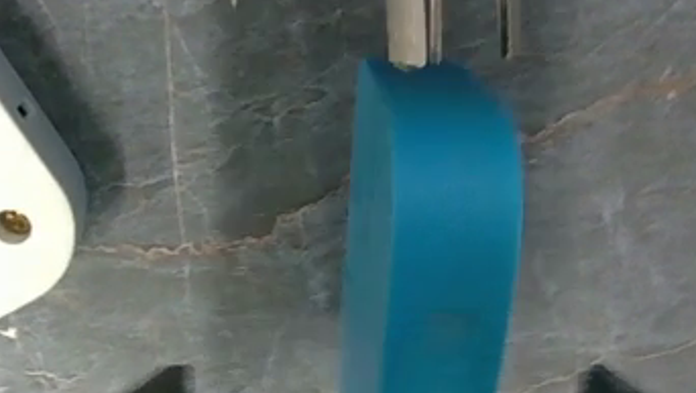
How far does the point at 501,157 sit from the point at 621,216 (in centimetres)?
7.1

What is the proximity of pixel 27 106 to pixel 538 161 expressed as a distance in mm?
90

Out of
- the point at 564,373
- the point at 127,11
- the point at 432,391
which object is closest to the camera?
the point at 432,391

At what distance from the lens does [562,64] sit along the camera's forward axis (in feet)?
0.523

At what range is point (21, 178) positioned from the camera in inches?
5.52

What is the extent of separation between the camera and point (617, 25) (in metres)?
0.158

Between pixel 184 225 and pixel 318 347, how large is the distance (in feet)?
0.119

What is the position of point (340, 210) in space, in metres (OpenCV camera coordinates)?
(-0.001, 0.003, 0.164)

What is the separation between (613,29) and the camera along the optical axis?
158 millimetres

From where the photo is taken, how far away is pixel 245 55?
0.153 m

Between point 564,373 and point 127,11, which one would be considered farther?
point 564,373

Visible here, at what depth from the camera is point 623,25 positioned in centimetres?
15.8

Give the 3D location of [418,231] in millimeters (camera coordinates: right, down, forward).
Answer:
(9, 4, 109)

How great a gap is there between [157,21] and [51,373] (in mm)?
70

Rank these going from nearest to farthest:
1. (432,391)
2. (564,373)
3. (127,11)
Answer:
1. (432,391)
2. (127,11)
3. (564,373)

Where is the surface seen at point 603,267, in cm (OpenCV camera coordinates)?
(5.2, 1.5, 17.5)

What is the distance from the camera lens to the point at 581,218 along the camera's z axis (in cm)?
17.1

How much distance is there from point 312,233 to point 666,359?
0.272 feet

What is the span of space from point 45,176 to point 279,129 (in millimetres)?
40

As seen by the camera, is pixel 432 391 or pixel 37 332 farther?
pixel 37 332

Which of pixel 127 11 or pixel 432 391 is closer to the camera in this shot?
pixel 432 391

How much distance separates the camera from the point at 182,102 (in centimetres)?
15.5

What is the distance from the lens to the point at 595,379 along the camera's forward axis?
0.134 meters
